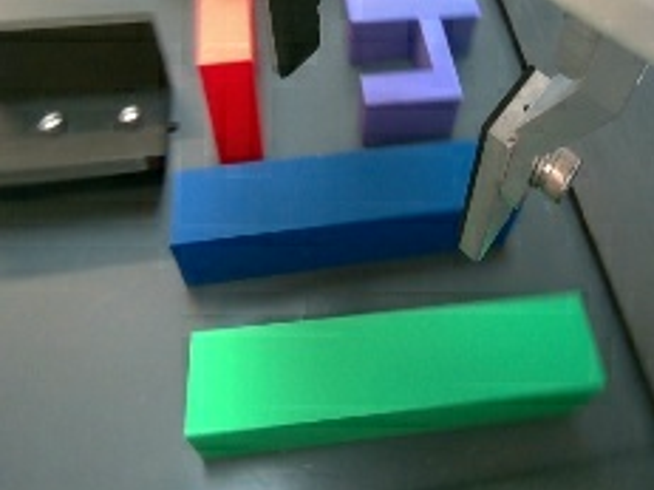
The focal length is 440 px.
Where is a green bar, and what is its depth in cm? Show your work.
Pixel: (307, 383)
Opposite edges: (189, 397), (597, 349)
Span in pixels = √((597 − 189)² + (397 − 349)²) = 411 px
True span ≈ 19.9 cm
Depth = focal length × true span ÷ span in pixels = 440 × 19.9 ÷ 411 = 21.3 cm
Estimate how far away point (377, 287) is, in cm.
26.9
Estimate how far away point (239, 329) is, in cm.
21.4
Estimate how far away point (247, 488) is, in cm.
21.9
